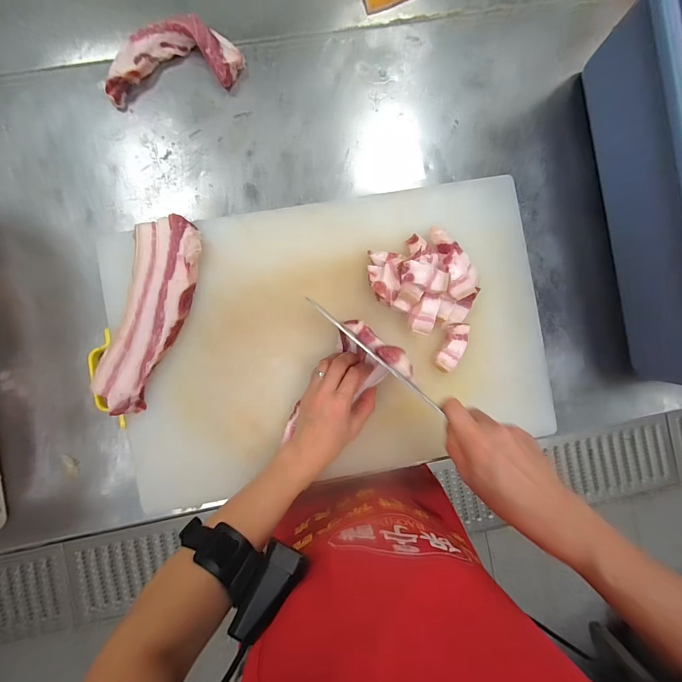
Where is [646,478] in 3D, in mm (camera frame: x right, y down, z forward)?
(1269, 573, 1373)

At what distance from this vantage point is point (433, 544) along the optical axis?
333 mm

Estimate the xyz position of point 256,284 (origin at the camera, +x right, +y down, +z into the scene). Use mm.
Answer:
(-108, -72, 421)

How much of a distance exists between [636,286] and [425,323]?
292 mm

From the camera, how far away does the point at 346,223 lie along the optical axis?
432 mm

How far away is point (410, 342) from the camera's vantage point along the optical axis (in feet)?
1.419

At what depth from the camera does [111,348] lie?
1.272 ft

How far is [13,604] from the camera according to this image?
1.277 metres

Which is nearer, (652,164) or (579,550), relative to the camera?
(579,550)

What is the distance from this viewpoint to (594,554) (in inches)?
9.44

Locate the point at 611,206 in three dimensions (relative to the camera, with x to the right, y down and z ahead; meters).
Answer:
(0.371, -0.185, 0.452)

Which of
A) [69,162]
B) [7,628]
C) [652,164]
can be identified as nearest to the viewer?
[652,164]

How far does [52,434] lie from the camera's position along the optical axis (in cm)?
43.5

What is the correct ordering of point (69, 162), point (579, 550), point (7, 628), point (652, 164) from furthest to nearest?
point (7, 628)
point (69, 162)
point (652, 164)
point (579, 550)

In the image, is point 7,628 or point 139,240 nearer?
point 139,240

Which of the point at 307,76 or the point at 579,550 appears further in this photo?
the point at 307,76

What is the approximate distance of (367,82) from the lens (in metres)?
0.455

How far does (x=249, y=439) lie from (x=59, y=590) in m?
1.550

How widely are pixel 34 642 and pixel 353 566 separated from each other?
1.833 m

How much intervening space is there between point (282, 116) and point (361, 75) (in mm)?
123

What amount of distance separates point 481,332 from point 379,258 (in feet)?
0.549

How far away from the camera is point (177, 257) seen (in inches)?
15.60

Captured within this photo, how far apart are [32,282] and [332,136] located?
43.9 cm
